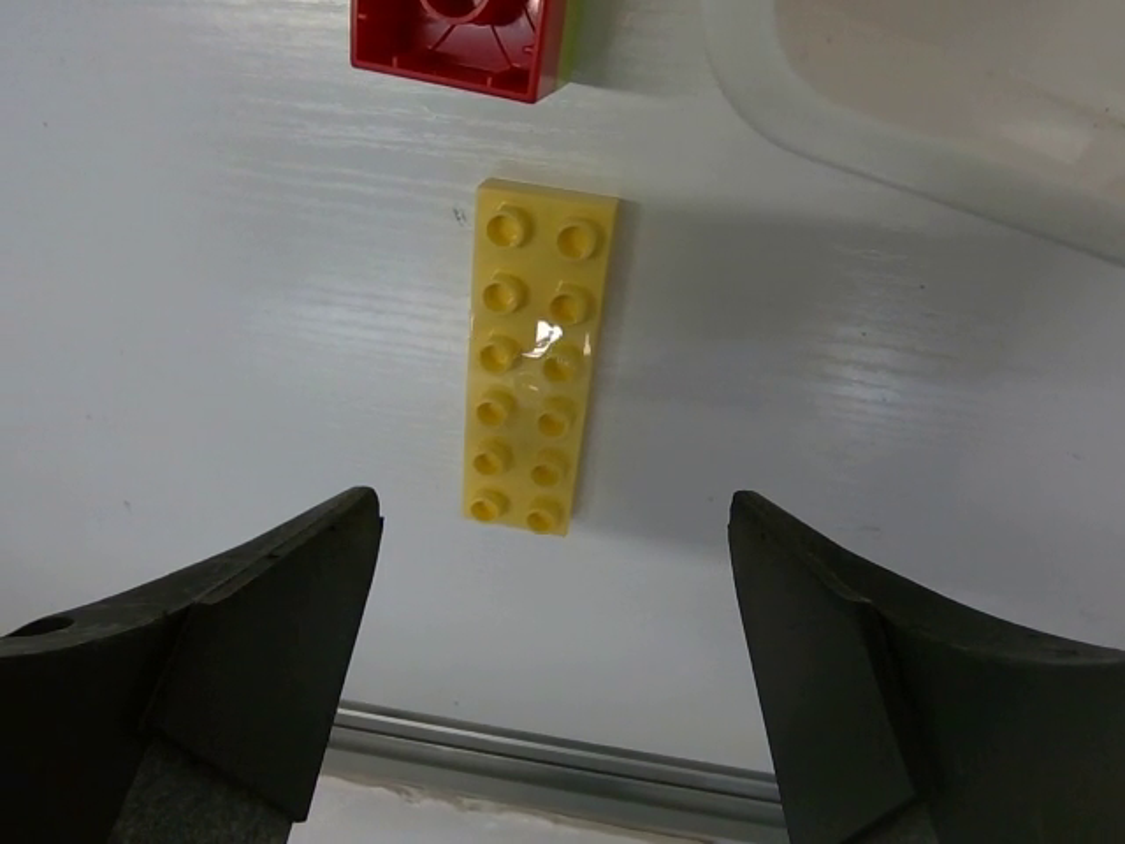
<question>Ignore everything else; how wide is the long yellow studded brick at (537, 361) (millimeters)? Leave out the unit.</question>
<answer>30</answer>
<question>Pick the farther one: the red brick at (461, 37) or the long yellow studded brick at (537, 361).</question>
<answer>long yellow studded brick</answer>
